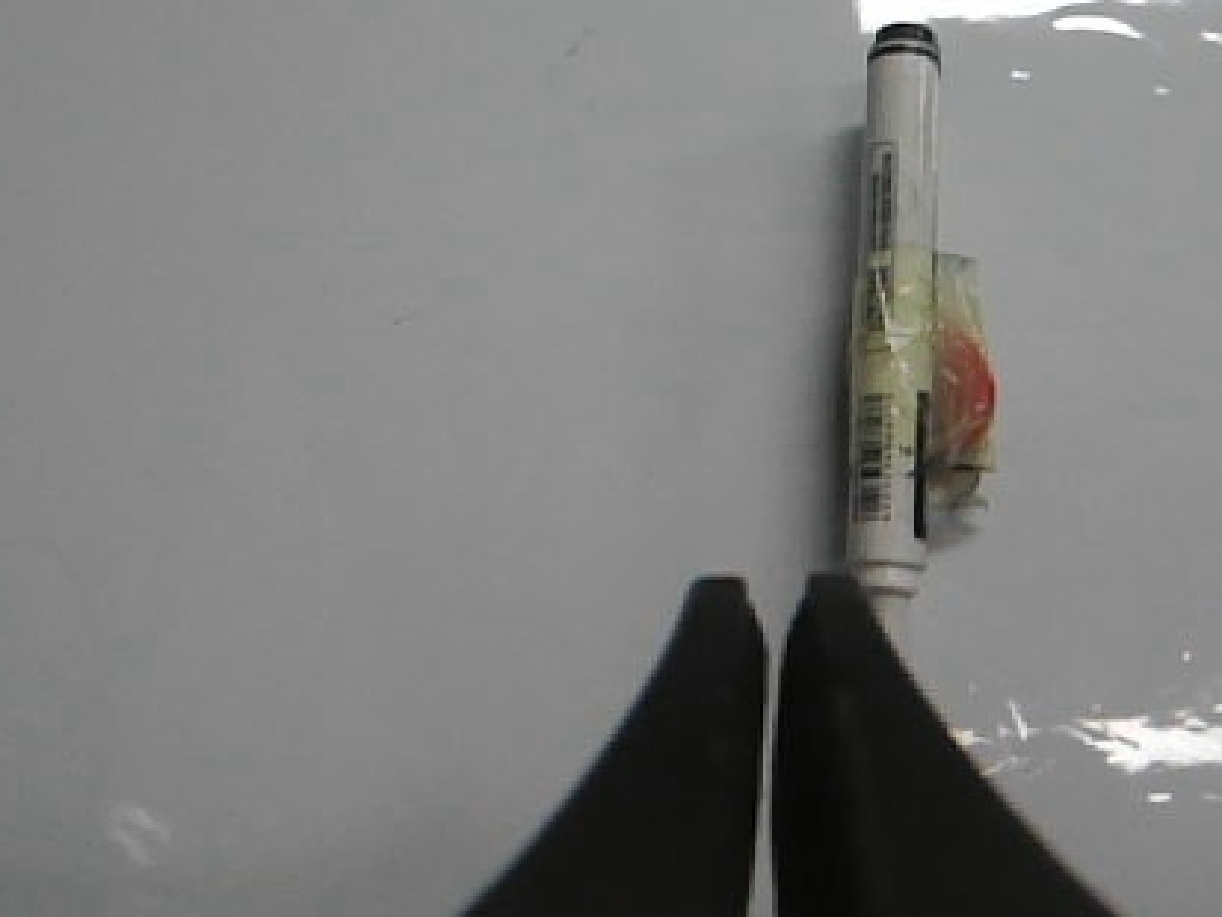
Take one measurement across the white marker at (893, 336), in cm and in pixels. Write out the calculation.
Actual size ≈ 1.5 cm
Endpoints: (853, 336), (930, 337)
Size in the image = √((930 − 853)² + (337 − 336)²) = 77 px
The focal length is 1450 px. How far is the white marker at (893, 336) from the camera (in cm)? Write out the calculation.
Depth = focal length × actual size / size in the image = 1450 × 1.5 / 77 = 28.2 cm
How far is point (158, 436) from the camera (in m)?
0.294
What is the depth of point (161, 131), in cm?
31.6
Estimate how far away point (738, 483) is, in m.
0.294
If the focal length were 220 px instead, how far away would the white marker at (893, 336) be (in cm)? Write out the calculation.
Depth = focal length × actual size / size in the image = 220 × 1.5 / 77 = 4.3 cm
